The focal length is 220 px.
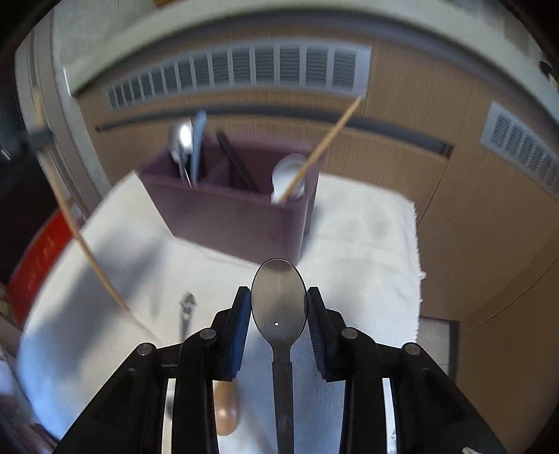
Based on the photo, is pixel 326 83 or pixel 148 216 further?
pixel 148 216

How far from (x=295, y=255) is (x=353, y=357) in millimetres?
158

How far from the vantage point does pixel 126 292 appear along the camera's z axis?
21.3 centimetres

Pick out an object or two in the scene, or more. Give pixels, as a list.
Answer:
- dark metal spoon (279, 297)

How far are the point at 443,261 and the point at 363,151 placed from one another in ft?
1.05

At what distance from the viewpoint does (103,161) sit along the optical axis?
527 millimetres

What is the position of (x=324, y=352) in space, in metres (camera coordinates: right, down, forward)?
(0.017, 0.044, 0.072)

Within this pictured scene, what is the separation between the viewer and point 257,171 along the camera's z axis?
22.9 centimetres

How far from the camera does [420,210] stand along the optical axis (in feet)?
1.06

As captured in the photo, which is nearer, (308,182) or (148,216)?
(308,182)

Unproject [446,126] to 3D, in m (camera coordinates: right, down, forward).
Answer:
(0.241, -0.159, 0.206)

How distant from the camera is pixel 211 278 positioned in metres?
0.23

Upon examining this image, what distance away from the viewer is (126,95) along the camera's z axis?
31.8cm

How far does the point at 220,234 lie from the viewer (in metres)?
0.22

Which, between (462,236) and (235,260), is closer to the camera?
(235,260)

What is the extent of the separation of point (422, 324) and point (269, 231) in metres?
0.80

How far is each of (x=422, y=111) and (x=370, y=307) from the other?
10.55 inches

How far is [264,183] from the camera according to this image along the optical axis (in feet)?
0.77
